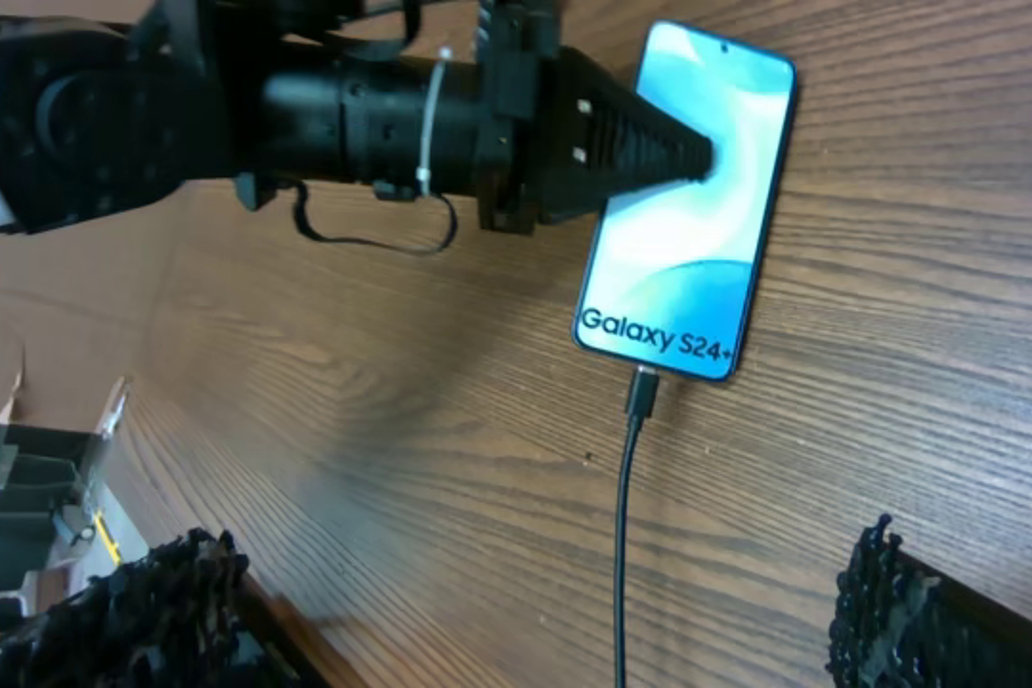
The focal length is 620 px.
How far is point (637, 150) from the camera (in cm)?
26.7
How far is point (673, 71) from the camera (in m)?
0.29
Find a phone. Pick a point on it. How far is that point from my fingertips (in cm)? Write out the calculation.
Where the fingertips would meet: at (545, 569), depth: about 9.5 cm
Phone: at (669, 285), depth: about 28.4 cm
Forward = object depth - fingertip depth = 28.4 - 9.5 = 18.9 cm
Right of the fingertips: about 5.6 cm
Down from the fingertips: about -6.0 cm
Distance = sqrt(forward^2 + right^2 + down^2) = sqrt(18.9^2 + 5.6^2 + (-6.0)^2) = 20.6 cm
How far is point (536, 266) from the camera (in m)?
0.38
